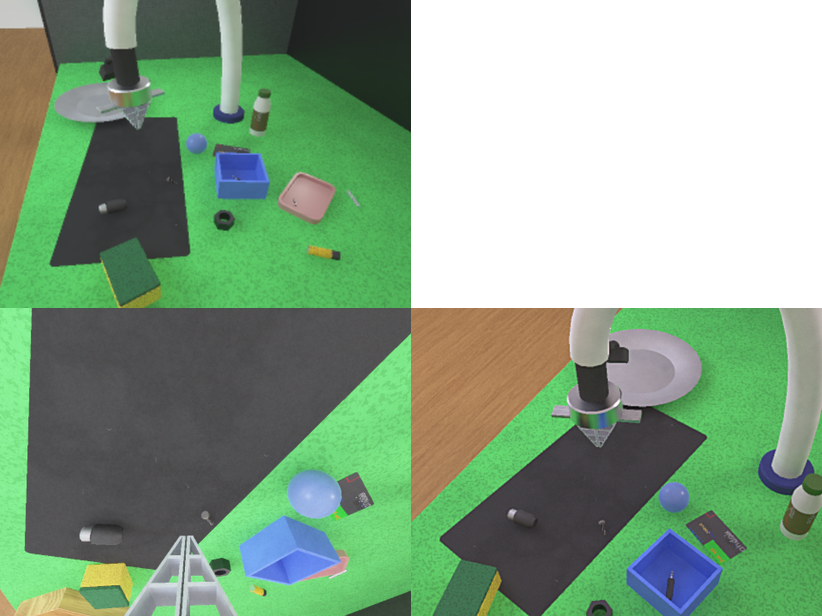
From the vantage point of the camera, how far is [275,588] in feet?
1.556

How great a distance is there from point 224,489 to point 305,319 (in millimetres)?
163

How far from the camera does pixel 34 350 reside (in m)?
0.129

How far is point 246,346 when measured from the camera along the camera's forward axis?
13.6 cm

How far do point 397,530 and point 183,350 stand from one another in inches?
16.69

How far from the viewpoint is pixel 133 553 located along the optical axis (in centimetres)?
30.8

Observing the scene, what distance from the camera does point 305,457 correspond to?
0.208 metres

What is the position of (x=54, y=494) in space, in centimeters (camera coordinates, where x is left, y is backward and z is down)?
(15.7, -21.4, 3.4)

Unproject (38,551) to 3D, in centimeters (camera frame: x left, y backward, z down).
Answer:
(23.0, -28.4, 12.3)

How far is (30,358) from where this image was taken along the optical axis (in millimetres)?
132

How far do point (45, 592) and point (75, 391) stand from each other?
42.3 cm

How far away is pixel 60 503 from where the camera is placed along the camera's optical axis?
0.733ft

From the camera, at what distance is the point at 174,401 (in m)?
0.158

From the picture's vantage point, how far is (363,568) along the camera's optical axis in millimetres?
433

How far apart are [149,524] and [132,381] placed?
18.2 cm

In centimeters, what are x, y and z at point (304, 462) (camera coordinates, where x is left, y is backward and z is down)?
(-10.3, -21.2, 0.0)

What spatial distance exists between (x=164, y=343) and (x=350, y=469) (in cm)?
22.4

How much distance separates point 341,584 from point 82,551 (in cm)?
56.8
